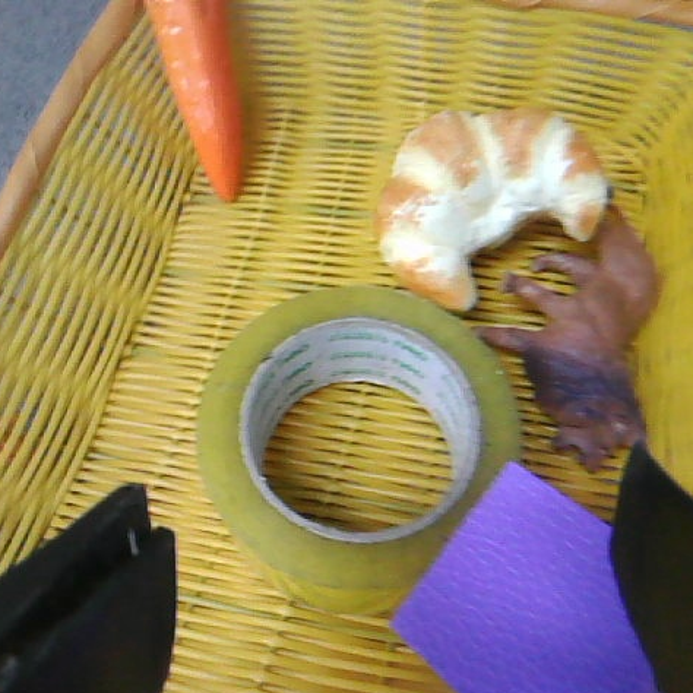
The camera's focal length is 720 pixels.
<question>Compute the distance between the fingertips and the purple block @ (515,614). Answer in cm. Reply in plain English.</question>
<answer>The distance from the fingertips to the purple block @ (515,614) is 9 cm.</answer>
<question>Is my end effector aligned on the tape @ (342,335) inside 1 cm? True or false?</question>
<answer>False.</answer>
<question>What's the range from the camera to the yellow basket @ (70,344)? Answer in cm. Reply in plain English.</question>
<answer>The depth at the yellow basket @ (70,344) is 30 cm.</answer>
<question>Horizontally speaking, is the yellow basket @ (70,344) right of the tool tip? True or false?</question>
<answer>False.</answer>
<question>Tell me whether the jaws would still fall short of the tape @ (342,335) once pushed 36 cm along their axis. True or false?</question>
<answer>False.</answer>
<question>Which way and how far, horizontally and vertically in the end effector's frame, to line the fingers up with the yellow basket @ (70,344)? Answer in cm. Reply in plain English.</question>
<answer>To line the gripper up with the yellow basket @ (70,344) in its own frame, it should move 13 cm left and 4 cm down.</answer>
